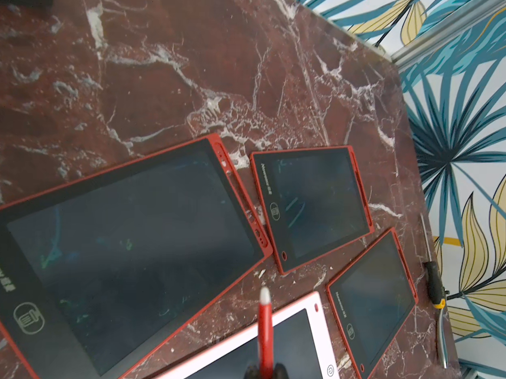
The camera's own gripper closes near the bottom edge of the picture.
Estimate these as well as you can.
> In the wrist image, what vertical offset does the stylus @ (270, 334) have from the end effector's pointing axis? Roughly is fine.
Around 1 inch up, I think.
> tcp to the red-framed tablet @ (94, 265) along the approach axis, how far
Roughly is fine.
I'd say 4 inches.
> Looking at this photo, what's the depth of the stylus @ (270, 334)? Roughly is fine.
Somewhere near 3 inches.
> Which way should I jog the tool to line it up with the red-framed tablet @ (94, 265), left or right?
From what I can see, left.
